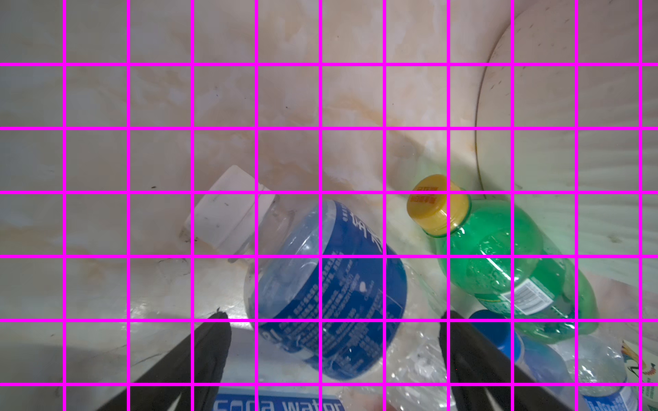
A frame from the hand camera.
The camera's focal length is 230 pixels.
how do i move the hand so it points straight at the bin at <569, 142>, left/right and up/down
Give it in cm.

Right: 13.6cm and up: 5.4cm.

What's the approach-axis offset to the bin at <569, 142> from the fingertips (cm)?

Roughly 6.6cm.

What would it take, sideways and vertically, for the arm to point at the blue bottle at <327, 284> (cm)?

Left: 0.1cm and up: 2.5cm.

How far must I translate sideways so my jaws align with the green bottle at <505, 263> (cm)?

Right: 9.7cm.

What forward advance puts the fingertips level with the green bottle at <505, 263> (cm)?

Roughly 3.5cm.

